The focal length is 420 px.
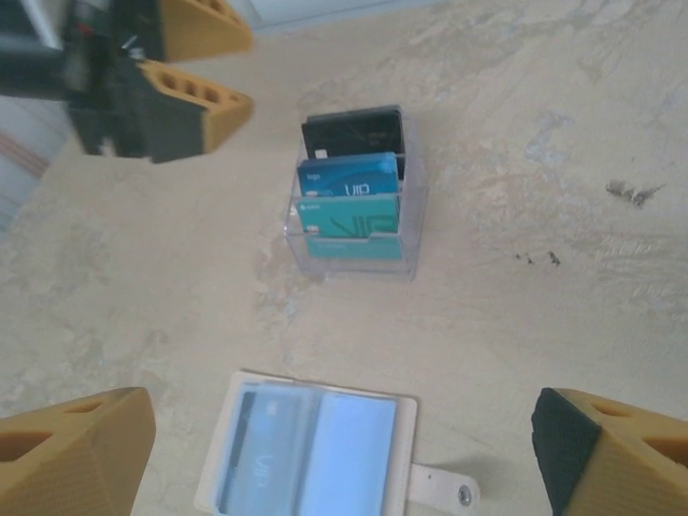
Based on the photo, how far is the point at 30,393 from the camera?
0.453m

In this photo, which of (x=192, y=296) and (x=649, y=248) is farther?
(x=192, y=296)

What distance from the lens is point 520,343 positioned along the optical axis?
0.959 feet

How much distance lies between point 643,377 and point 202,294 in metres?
0.368

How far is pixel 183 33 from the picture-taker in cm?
27.5

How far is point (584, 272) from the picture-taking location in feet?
0.978

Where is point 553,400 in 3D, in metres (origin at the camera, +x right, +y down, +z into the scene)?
(0.044, 0.030, 0.087)

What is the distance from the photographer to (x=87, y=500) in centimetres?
7.3

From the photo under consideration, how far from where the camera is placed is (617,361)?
0.870 feet

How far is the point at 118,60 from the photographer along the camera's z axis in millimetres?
217

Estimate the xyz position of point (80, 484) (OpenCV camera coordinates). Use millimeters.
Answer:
(-44, 38, 71)

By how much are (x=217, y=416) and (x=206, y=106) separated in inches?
9.93

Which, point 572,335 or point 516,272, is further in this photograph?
point 516,272

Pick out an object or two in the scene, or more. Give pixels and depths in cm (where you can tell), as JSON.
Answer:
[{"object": "blue card", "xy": [347, 172], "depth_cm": 35.1}, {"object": "black card", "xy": [353, 131], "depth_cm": 35.5}, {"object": "teal card", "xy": [346, 212], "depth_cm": 34.6}, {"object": "clear stand", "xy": [355, 258]}, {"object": "card holder", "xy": [355, 452], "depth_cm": 29.5}, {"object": "bluish card", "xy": [253, 463], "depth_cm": 31.6}]

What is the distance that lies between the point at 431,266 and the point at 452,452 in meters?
0.138

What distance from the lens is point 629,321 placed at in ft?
0.897

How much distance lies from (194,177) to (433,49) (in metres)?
0.317

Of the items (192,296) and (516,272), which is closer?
(516,272)
